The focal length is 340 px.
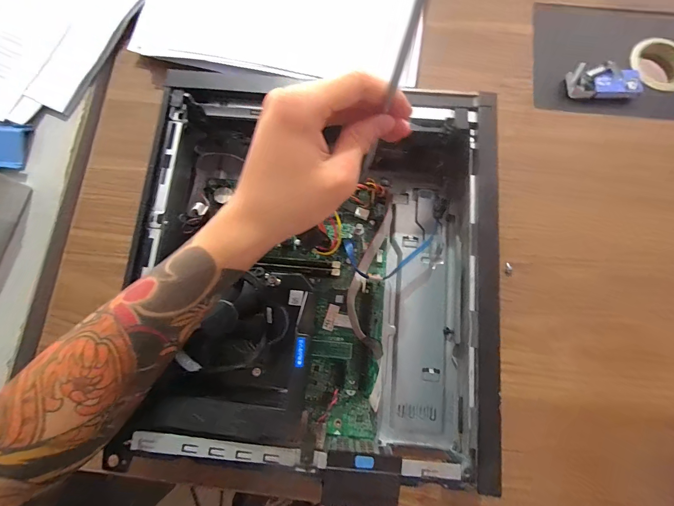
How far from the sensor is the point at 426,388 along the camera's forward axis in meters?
0.328

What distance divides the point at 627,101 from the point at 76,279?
2.236ft

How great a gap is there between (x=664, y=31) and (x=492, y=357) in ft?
1.643

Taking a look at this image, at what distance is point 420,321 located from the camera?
13.39 inches

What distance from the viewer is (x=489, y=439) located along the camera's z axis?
0.786 ft

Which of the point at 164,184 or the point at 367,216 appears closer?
the point at 164,184

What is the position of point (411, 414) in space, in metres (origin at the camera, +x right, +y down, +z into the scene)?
(0.071, 0.154, 0.324)

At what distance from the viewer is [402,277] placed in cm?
35.1

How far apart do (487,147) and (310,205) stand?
0.577 feet

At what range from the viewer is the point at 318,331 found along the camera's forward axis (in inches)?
13.21

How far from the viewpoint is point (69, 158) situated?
0.389m

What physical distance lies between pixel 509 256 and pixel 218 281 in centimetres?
29.4

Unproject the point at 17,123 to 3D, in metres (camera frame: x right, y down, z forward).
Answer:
(-0.376, -0.152, 0.391)

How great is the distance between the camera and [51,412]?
0.195 metres

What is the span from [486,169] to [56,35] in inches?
20.50

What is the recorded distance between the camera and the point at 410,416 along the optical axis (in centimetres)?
32.3

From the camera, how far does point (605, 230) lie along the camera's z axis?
37.2cm

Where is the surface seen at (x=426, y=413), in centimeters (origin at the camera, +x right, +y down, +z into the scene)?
(8.6, 15.3, 32.4)

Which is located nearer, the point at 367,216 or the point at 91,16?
the point at 367,216

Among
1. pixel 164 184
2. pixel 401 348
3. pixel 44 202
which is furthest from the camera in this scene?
pixel 44 202

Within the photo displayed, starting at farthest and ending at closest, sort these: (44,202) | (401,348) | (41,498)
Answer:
(44,202)
(401,348)
(41,498)
